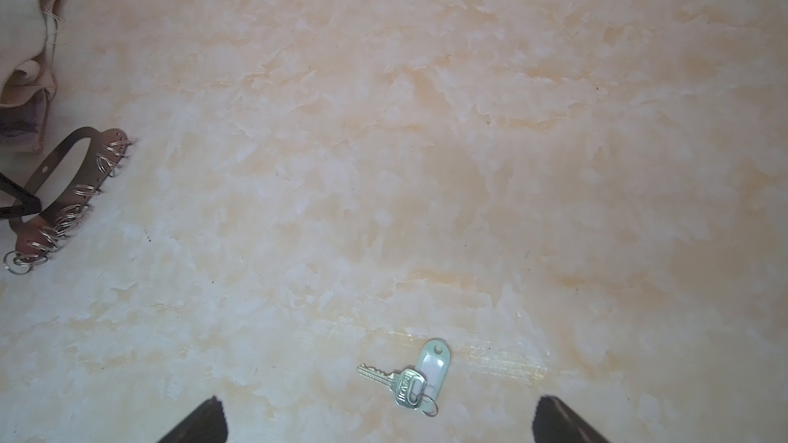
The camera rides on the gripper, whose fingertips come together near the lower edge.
**In a straight line, how far is the silver key from the fingertips? (Unit: m) A rough figure will do.**
0.16m

